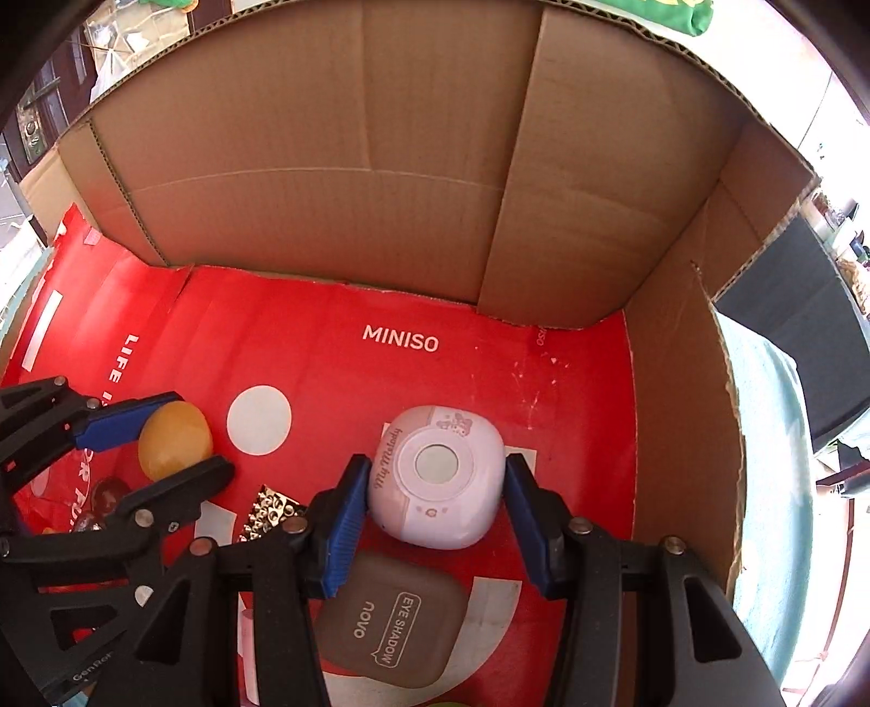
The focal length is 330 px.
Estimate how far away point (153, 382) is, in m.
0.128
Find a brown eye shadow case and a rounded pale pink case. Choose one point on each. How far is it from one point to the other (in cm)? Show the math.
Brown eye shadow case: at (392, 620), depth ~ 8.6 cm
Rounded pale pink case: at (438, 476), depth ~ 9.9 cm
Offset in the image plane ~ 5.1 cm
Depth offset = 9.9 - 8.6 = 1.3 cm
Total distance = sqrt(offset in the image plane**2 + depth offset**2) = sqrt(5.1**2 + 1.3**2) = 5.3 cm
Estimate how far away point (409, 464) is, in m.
0.101
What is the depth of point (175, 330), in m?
0.140
